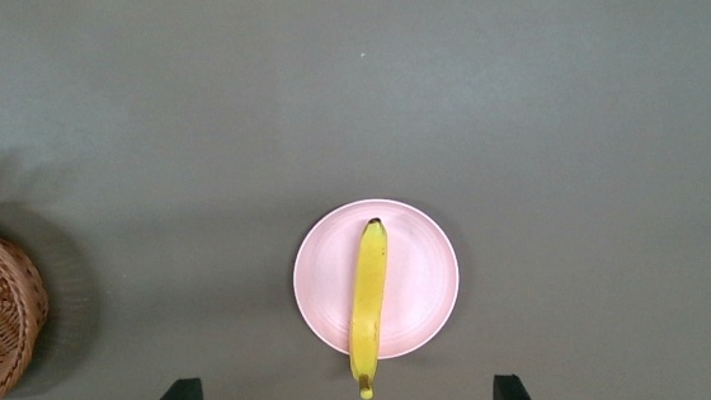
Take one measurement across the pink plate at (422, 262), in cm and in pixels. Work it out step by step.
Real size: about 19.7 cm
Edges: (295, 266), (457, 288)
Size in the image = sqrt((457 - 295)^2 + (288 - 266)^2) = 163 px
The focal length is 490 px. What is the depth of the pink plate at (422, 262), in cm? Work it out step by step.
Distance from the camera = focal length * real size / size in the image = 490 * 19.7 / 163 = 59.2 cm
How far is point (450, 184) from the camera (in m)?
0.599
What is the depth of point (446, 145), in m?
0.593
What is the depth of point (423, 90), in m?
0.585
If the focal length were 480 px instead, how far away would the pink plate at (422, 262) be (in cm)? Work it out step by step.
Distance from the camera = focal length * real size / size in the image = 480 * 19.7 / 163 = 58.0 cm
